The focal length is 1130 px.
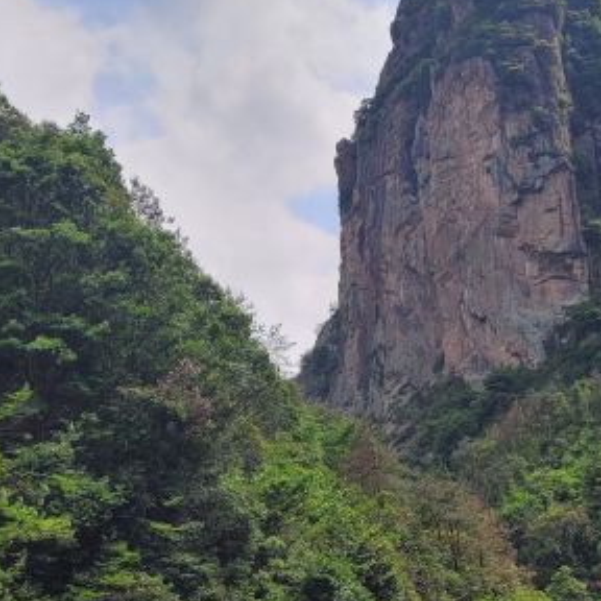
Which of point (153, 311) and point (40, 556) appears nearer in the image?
point (40, 556)

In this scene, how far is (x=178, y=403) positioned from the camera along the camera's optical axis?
113 feet

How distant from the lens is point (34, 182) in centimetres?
3747

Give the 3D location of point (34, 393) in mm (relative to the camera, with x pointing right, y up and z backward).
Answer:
(-7969, -2845, -34841)

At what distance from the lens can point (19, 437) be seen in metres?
33.6

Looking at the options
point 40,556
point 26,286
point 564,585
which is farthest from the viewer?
point 564,585

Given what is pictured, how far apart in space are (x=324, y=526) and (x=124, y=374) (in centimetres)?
836

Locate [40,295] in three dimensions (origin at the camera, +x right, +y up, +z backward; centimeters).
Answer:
(-806, 10, -3640)

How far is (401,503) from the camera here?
163 feet

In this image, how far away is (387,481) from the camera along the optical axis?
173 feet

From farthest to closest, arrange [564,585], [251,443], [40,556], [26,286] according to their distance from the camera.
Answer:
[564,585], [251,443], [26,286], [40,556]

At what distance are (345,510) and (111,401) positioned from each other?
987 centimetres

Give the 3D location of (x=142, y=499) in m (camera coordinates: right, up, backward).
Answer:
(-4.62, -5.89, -33.49)

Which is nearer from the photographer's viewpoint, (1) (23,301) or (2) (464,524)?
(1) (23,301)

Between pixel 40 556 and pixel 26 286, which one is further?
pixel 26 286

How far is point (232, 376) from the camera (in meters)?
42.2

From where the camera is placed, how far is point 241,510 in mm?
34063

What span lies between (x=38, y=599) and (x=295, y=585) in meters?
7.78

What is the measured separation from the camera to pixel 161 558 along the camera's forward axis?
32.6 meters

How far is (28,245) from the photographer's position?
35991mm

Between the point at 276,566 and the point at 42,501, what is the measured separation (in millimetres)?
7360

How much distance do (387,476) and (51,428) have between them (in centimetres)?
2261

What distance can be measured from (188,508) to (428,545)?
49.7ft
